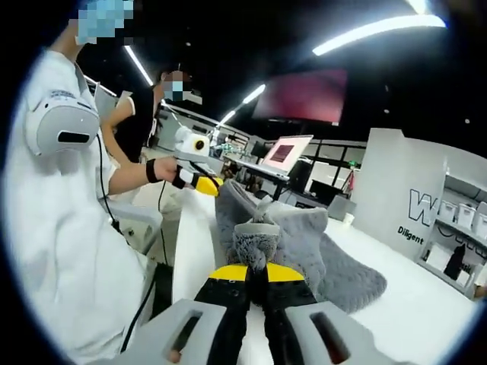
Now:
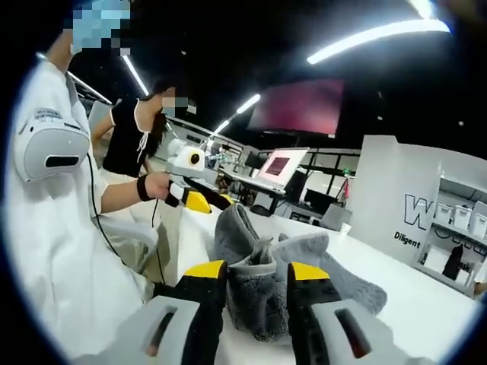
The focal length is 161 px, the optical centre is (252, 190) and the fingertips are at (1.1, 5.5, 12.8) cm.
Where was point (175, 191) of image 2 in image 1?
[184, 176]
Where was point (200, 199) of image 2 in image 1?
[209, 184]
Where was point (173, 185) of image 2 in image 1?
[182, 170]
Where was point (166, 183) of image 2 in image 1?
[174, 167]
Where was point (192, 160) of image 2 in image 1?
[196, 146]
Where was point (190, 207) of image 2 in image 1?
[200, 190]
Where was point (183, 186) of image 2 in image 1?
[192, 172]
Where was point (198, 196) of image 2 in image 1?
[208, 181]
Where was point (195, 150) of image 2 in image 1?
[200, 137]
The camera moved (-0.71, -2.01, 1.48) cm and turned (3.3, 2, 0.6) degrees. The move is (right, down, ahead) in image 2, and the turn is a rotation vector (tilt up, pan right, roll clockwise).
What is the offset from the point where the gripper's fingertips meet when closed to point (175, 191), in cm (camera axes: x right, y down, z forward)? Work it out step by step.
In image 1: (184, 176)
Lens distortion: too large to triangulate
Depth ≈ 25.9 cm
Right of the camera ≈ -13.5 cm
Down from the camera ≈ 0.2 cm
Offset = (right, down, depth) − fingertips = (-13.5, 0.2, 25.9) − (1.1, 5.5, 12.8) = (-14.6, -5.3, 13.1) cm
Is that point where the fingertips would close? no
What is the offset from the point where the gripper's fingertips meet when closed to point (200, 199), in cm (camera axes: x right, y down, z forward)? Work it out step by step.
In image 1: (209, 184)
Lens distortion: too large to triangulate
Depth ≈ 24.0 cm
Right of the camera ≈ -8.0 cm
Down from the camera ≈ 1.5 cm
Offset = (right, down, depth) − fingertips = (-8.0, 1.5, 24.0) − (1.1, 5.5, 12.8) = (-9.1, -4.0, 11.2) cm
Is that point where the fingertips would close? no
